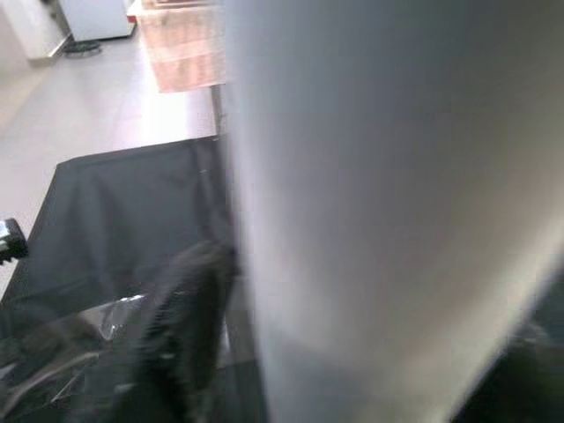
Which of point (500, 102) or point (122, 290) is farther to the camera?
point (122, 290)

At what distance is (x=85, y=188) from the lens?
1.196 ft

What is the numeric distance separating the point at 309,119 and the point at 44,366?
0.261 m

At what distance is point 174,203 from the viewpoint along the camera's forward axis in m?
0.339

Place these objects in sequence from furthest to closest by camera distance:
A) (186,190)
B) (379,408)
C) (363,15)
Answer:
1. (186,190)
2. (379,408)
3. (363,15)

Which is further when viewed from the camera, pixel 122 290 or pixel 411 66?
pixel 122 290

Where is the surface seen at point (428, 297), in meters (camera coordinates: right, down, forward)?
(0.022, 0.013, 0.053)

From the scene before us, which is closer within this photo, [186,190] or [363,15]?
[363,15]

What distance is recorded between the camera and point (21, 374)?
0.219 meters

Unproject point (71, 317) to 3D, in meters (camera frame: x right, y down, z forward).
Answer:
(-0.149, 0.078, 0.251)

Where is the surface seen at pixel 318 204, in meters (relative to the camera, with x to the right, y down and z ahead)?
(0.005, 0.000, 0.047)

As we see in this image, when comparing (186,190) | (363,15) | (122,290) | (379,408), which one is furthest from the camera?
(186,190)

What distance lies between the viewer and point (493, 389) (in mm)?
62

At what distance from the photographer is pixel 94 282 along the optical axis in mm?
273

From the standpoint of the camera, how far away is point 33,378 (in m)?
0.217

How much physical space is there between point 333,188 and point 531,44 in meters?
0.026

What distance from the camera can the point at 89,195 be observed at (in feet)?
1.166

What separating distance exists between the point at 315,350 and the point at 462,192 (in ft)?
0.113

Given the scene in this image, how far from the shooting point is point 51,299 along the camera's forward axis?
0.263 m

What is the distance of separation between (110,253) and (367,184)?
0.970 ft

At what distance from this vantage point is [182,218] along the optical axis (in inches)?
12.70

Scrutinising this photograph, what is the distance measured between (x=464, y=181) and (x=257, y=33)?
0.101ft
